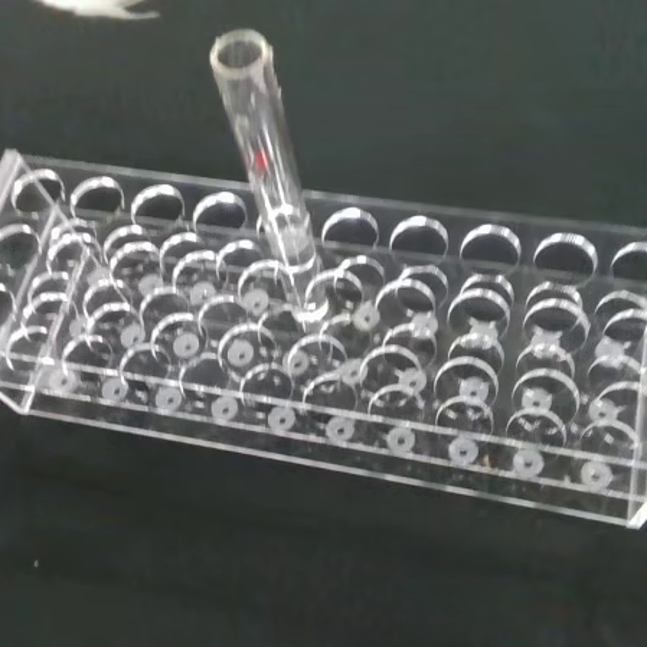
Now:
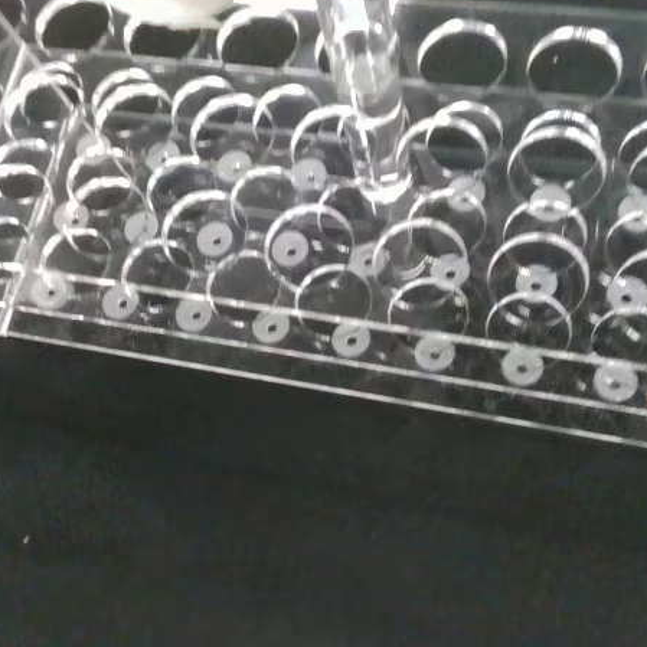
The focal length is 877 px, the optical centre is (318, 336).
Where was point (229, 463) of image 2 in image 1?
[190, 507]
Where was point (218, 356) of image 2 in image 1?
[185, 429]
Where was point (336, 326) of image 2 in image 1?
[270, 407]
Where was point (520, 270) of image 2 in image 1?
[396, 371]
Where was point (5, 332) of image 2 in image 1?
[27, 410]
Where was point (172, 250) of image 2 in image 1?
[156, 352]
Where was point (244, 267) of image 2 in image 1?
[205, 364]
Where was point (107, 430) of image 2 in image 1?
[101, 482]
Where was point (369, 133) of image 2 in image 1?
[294, 276]
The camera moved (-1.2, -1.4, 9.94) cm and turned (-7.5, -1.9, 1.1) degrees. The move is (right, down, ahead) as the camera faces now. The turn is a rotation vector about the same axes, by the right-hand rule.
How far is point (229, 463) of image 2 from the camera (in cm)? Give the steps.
Same point in image 1: (190, 507)
Lens distortion: small
Without the rotation = (190, 507) rotated by (7.5, 1.9, -1.1) degrees = (224, 392)
Shift in y = 392 − 463 = -71 px
Pixels from centre = 392 − 336 = 56 px
Depth = (focal length × move down − pixels from centre × move ahead) ÷ shift = (877 × (-1.4) − 56 × 9.94) ÷ (-71) = (-1227.8 − 556.64) ÷ (-71) = -1784.44 ÷ (-71) = 25.1 cm
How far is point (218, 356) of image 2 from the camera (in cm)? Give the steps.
Same point in image 1: (185, 429)
Lens distortion: small
Without the rotation = (185, 429) rotated by (7.5, 1.9, -1.1) degrees = (216, 316)
Shift in y = 316 − 356 = -40 px
Pixels from centre = 316 − 336 = -20 px
Depth = (focal length × move down − pixels from centre × move ahead) ÷ shift = (877 × (-1.4) − (-20) × 9.94) ÷ (-40) = (-1227.8 − (-198.8)) ÷ (-40) = -1029 ÷ (-40) = 25.7 cm
